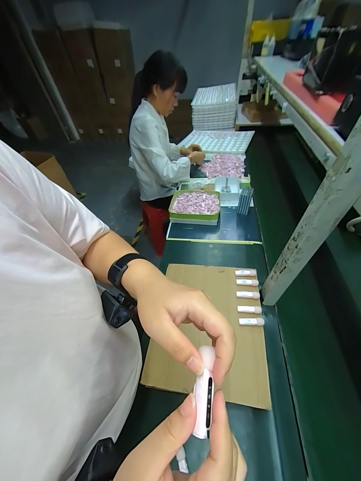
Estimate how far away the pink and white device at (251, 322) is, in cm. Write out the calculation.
Edge pixels: (238, 322), (264, 322)
True size ≈ 6.9 cm
Size in the image = 264 - 238 = 26 px
Focal length ≈ 190 px
Distance = focal length · true size / size in the image = 190 · 6.9 / 26 = 50.4 cm
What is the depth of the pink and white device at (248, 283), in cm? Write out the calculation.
Edge pixels: (236, 282), (258, 283)
True size ≈ 7.1 cm
Size in the image = √((258 - 236)² + (283 - 282)²) = 22 px
Distance = focal length · true size / size in the image = 190 · 7.1 / 22 = 61.3 cm
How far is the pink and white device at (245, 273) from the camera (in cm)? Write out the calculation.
Edge pixels: (235, 273), (256, 273)
True size ≈ 6.9 cm
Size in the image = 256 - 235 = 21 px
Distance = focal length · true size / size in the image = 190 · 6.9 / 21 = 62.4 cm
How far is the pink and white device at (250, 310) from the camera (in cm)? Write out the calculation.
Edge pixels: (237, 309), (261, 310)
True size ≈ 6.9 cm
Size in the image = √((261 - 237)² + (310 - 309)²) = 24 px
Distance = focal length · true size / size in the image = 190 · 6.9 / 24 = 54.6 cm
